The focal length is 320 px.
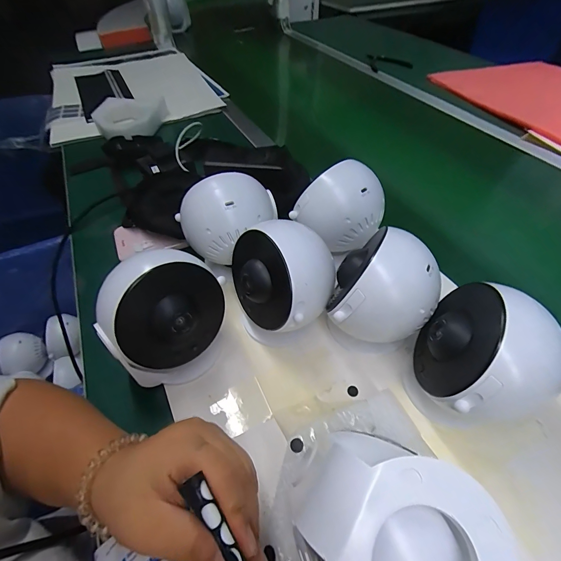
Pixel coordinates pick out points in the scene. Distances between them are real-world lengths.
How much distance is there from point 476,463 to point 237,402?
8.27 inches

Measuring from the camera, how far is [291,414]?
29.9 centimetres

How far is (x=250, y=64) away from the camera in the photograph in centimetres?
106.6

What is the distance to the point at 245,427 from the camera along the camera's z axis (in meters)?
0.296

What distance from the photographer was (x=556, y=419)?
11.40 inches

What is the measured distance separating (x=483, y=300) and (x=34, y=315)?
3.074 feet

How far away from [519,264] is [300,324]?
1.234 meters

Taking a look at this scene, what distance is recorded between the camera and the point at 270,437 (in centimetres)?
29.1

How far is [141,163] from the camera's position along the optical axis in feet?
1.829

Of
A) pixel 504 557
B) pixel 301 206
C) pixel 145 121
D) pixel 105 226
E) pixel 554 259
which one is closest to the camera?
pixel 504 557

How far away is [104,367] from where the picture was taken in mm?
447

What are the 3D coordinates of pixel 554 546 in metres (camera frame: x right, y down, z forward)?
(0.199, 0.192, 0.235)

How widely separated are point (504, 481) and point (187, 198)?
1.283ft

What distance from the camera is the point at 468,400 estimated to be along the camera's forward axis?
22.8 centimetres

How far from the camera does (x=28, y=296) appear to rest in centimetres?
77.3

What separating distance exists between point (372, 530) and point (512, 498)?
0.184 meters

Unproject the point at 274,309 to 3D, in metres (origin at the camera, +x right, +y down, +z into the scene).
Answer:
(-0.006, 0.028, 0.323)

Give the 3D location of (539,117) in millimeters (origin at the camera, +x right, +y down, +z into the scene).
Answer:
(613, -387, 769)

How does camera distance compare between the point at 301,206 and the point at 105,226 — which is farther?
the point at 105,226

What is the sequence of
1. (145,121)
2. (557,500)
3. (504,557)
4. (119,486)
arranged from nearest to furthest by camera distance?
(504,557) → (119,486) → (557,500) → (145,121)

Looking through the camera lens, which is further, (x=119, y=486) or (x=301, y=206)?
(x=301, y=206)

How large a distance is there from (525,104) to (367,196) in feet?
2.415

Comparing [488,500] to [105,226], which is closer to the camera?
[488,500]
